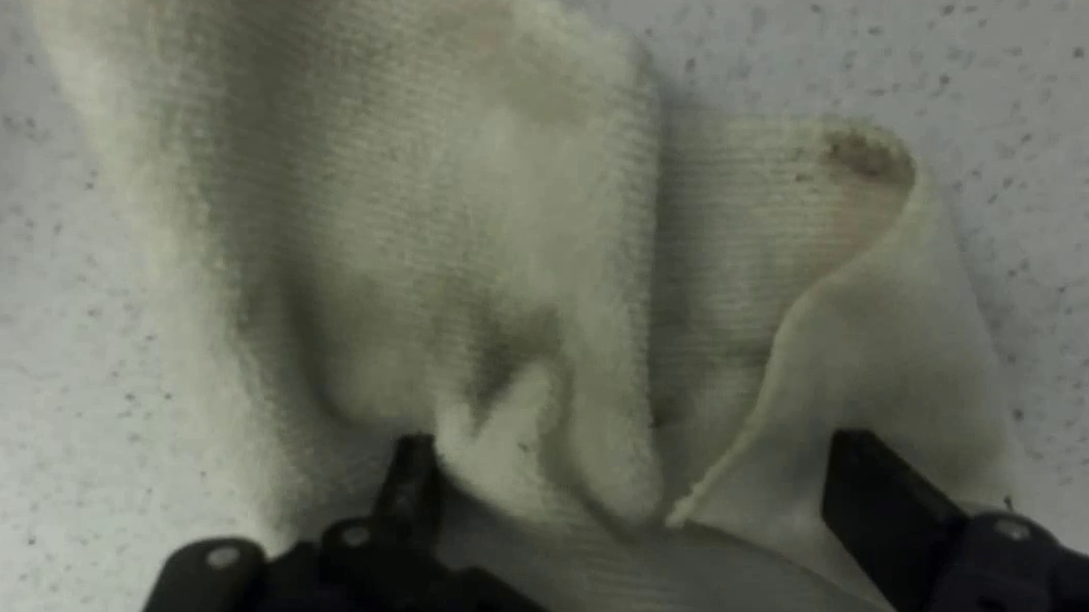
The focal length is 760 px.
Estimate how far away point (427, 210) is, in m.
0.13
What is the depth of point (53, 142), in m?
0.13
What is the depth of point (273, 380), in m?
0.14
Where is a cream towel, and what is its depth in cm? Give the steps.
Position in the image: (479, 173)
Endpoints: (155, 288), (986, 332)
Apparent size = sqrt((986 - 155)^2 + (332 - 288)^2) = 832 px
Actual size ≈ 15.3 cm
Distance from the camera = focal length * actual size / apparent size = 760 * 15.3 / 832 = 14.0 cm
